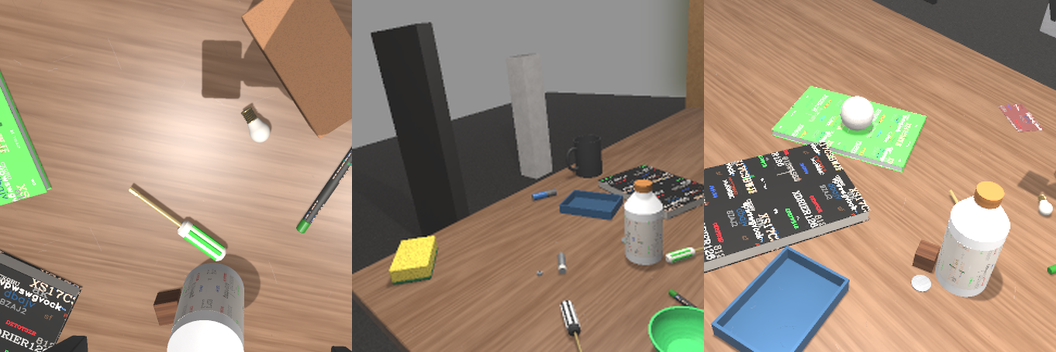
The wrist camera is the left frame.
Going 40 cm along the direction the fingers point: short of the block at pixel (166, 306) still?
no
Euclidean distance, fingertips → the bulb at pixel (256, 126)?
I'd put it at 27.0 cm.
How far past the fingertips, in the pointing direction, is the bottle at pixel (209, 322)?
Around 17.9 cm forward.
Should the TCP slide left or right to align with the screwdriver at pixel (189, 232)?
I'm going with left.
how far forward must the claw go to be level with the pen at pixel (338, 175)
Around 27.4 cm to go.
